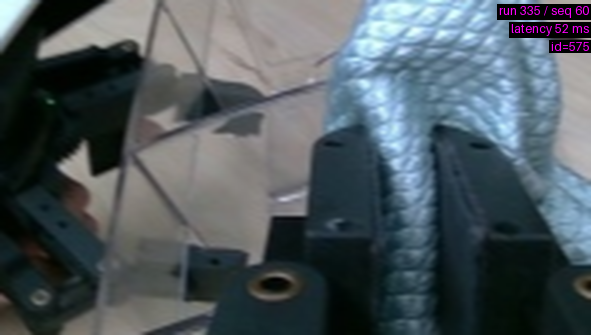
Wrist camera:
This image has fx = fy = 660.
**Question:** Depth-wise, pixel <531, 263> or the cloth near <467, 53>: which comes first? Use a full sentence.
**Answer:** For pixel <531, 263> versus the cloth near <467, 53>, closer to the camera is pixel <531, 263>.

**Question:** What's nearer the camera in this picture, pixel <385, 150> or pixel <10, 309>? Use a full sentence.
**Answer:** Comparing pixel <385, 150> and pixel <10, 309>, the smaller distance from the camera belongs to pixel <385, 150>.

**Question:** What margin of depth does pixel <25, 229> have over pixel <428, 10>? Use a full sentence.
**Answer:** Compared with pixel <428, 10>, pixel <25, 229> is farther from the lens by 14.7 cm.

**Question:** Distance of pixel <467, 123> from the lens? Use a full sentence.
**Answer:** The z-distance from the camera to pixel <467, 123> is 10.1 cm.

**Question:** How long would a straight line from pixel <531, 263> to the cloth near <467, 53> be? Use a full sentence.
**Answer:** In the real scene, pixel <531, 263> and the cloth near <467, 53> are separated by 3.6 cm, point to point.

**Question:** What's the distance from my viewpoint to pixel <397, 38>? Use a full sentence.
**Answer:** The camera's distance to pixel <397, 38> comes out to 9.5 cm.

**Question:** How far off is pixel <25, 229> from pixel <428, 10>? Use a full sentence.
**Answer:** A string stretched from pixel <428, 10> to pixel <25, 229> would measure 19.2 cm.

